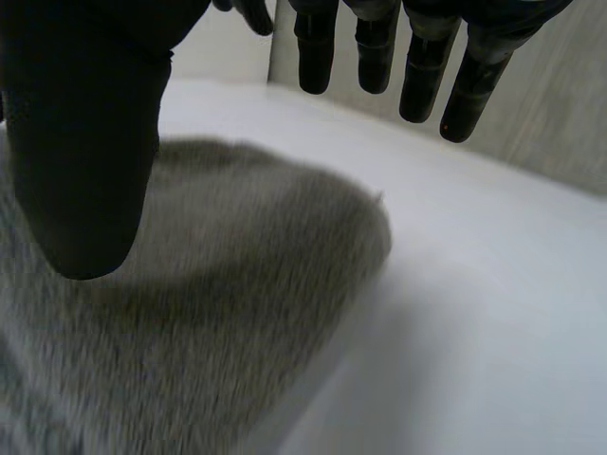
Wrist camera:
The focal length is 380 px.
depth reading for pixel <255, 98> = 701 millimeters.
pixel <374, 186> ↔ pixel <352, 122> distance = 299 millimeters.
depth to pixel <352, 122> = 667 millimeters.
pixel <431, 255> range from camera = 294 millimeters.
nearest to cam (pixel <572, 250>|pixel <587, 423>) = Pixel <587, 423>.
